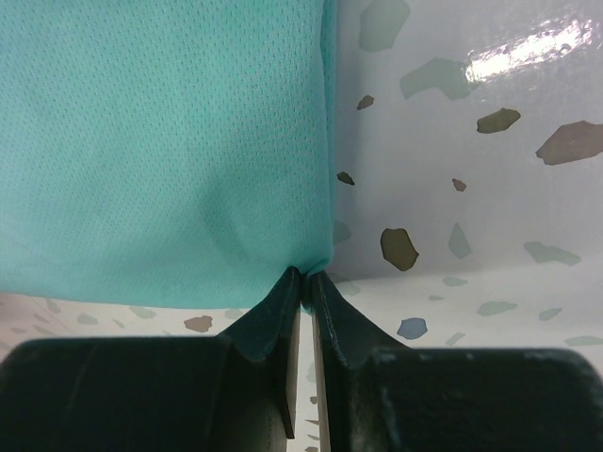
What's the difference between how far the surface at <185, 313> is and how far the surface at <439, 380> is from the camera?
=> approximately 0.158 m
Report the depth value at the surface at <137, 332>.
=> approximately 0.213 m
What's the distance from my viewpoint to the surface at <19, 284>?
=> approximately 0.178 m
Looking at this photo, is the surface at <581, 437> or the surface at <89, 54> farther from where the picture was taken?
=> the surface at <89, 54>
